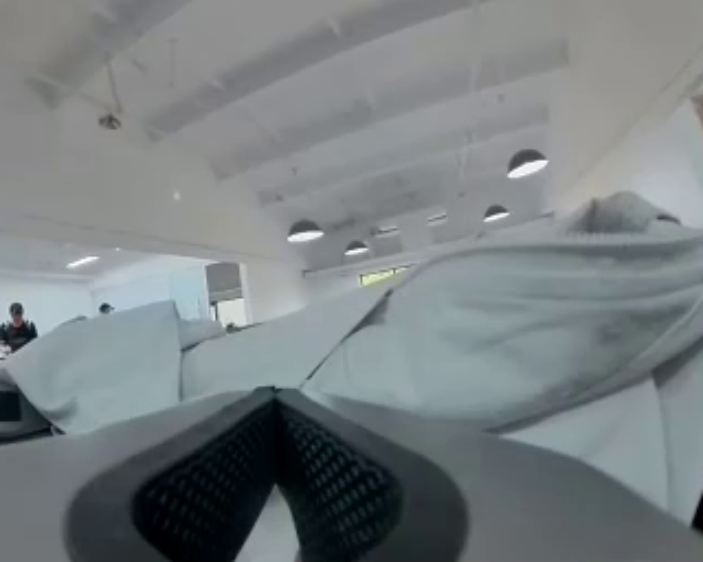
pixel (139, 240) distance to camera (m) = 3.76
pixel (185, 205) distance to camera (m) = 4.46
more distant: pixel (570, 91) or pixel (330, 266) = pixel (330, 266)
depth of pixel (93, 284) (m) = 5.55
